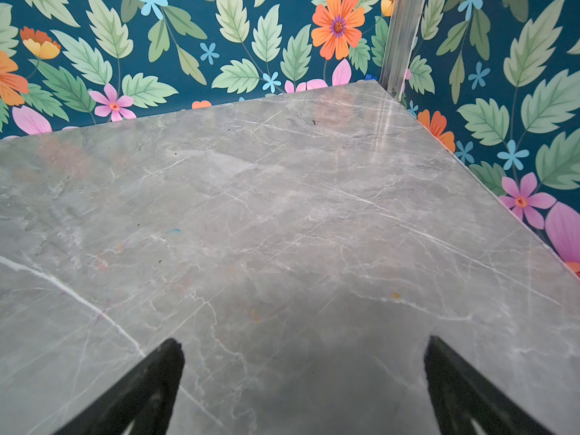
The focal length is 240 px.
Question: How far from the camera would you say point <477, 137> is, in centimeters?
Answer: 30.6

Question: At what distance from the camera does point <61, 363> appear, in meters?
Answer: 0.176

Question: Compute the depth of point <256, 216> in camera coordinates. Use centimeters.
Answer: 24.2

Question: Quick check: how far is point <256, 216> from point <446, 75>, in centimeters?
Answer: 33.3

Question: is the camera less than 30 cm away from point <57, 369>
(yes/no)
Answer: yes

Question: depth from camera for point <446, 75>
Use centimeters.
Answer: 33.4

